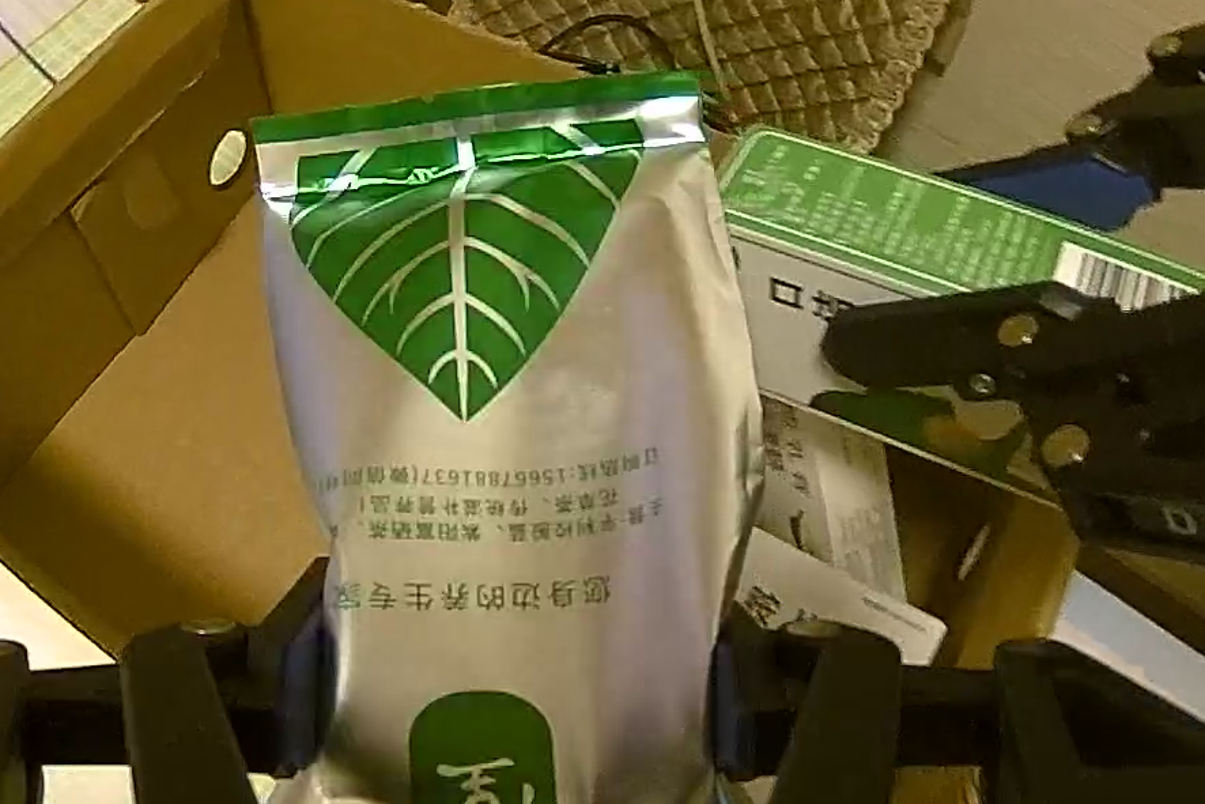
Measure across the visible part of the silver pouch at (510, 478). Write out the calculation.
Physical span ≈ 5.9 cm
Edge pixels: (308, 483), (760, 472)
Apparent span = sqrt((760 - 308)^2 + (483 - 472)^2) = 452 px
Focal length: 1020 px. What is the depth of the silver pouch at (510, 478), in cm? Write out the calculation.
Depth = focal length * physical span / apparent span = 1020 * 5.9 / 452 = 13.3 cm
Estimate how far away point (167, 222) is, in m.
0.384
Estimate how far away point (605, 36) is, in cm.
85.6
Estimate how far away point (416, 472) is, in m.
0.129
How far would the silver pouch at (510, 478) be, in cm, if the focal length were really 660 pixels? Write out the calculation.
Depth = focal length * physical span / apparent span = 660 * 5.9 / 452 = 8.6 cm
